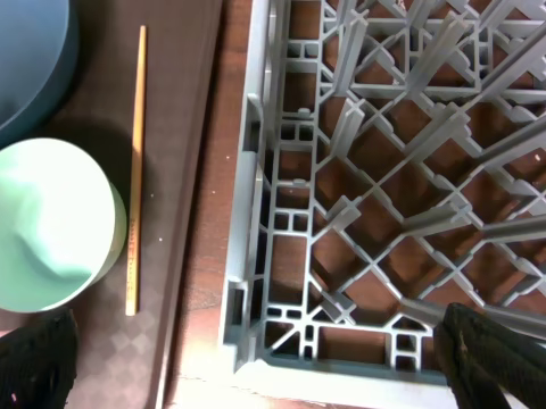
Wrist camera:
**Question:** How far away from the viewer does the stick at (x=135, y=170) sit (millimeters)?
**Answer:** 286

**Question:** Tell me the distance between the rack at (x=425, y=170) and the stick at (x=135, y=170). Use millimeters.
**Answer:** 217

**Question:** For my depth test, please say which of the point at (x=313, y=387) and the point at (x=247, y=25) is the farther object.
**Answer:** point at (x=247, y=25)

